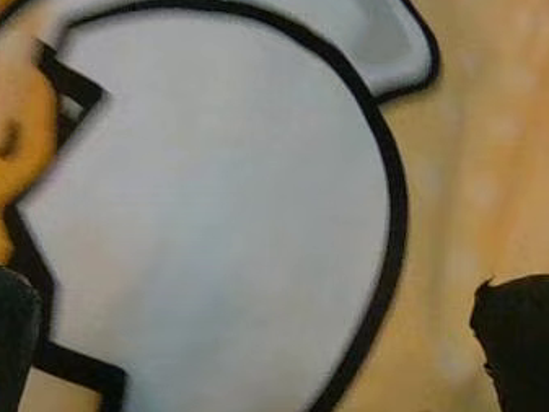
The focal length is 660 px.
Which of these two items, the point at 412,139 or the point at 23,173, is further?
the point at 412,139

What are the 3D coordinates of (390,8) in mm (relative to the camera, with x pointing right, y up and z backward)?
(35, 60, -212)

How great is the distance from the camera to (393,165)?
18.4 centimetres

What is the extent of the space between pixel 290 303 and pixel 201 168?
39 millimetres

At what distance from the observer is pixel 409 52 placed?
208 millimetres

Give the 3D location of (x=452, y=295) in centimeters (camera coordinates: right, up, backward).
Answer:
(4.5, -2.3, -17.3)

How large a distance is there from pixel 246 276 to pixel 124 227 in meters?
0.031

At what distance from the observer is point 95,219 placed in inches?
5.93

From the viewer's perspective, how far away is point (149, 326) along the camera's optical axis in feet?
0.483

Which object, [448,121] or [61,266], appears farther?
[448,121]

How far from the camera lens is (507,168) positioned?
197 millimetres

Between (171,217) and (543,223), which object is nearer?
(171,217)

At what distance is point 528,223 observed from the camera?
189 millimetres

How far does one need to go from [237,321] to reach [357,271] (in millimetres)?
34

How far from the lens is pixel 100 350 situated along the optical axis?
144mm

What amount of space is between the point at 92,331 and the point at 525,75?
0.161 m

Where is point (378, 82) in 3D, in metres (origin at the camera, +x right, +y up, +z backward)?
(0.029, 0.035, -0.194)

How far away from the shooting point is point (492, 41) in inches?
9.16

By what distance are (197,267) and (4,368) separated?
75 mm

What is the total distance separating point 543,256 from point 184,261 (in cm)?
9.9

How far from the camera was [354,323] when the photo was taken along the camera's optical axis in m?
0.163
